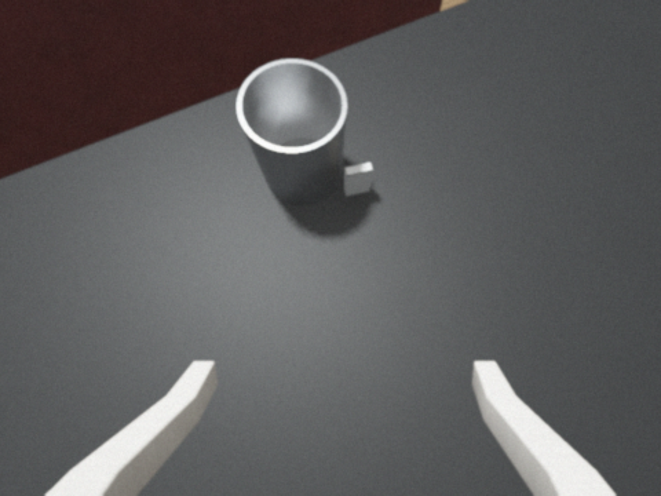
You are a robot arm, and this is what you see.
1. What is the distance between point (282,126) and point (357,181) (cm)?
10 cm.
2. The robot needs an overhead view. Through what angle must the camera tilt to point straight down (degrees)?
18°.
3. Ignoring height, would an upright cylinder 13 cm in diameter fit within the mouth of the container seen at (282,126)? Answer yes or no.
No.
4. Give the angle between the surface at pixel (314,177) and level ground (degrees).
88°.
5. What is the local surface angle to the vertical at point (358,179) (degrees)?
1°.
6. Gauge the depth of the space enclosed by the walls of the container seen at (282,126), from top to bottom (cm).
12 cm.
